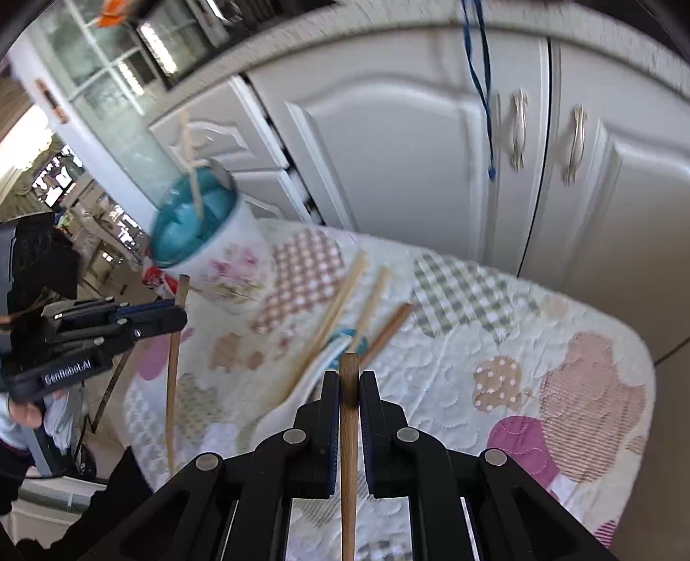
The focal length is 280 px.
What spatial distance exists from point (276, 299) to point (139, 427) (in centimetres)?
26.4

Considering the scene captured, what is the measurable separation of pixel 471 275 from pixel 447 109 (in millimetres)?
212

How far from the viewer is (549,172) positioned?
0.895ft

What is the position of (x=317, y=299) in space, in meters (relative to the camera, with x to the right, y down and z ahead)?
(-0.029, 0.020, 0.297)

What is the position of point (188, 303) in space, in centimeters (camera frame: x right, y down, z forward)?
(-22.9, 2.9, 36.6)

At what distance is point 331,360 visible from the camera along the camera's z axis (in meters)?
0.241

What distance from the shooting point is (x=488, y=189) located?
1.166ft

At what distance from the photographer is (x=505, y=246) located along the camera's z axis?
0.423 meters

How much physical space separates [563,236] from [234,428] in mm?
497

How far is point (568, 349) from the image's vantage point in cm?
18.4

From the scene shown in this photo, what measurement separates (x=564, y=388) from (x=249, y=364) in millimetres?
302

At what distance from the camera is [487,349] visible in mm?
213

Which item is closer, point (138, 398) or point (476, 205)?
point (138, 398)

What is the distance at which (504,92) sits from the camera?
0.225 m

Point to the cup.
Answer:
(202, 236)

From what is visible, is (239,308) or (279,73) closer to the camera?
(239,308)

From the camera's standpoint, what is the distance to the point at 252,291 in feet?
0.982
